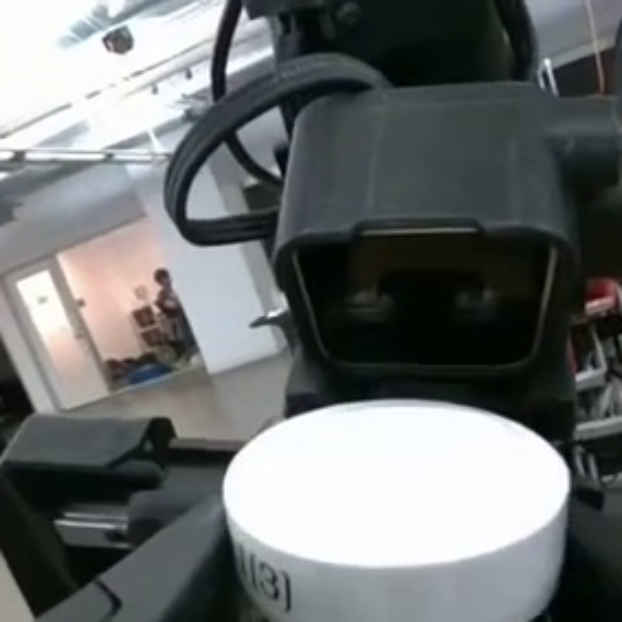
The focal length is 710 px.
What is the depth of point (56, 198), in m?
5.076
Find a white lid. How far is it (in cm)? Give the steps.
Pixel: (396, 495)
Edges: (229, 528), (563, 528)
Apparent size = 563 - 229 = 334 px
True size ≈ 3.8 cm
Depth = focal length * true size / apparent size = 710 * 3.8 / 334 = 8.1 cm
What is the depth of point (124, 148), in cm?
507.8
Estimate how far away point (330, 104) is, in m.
0.128
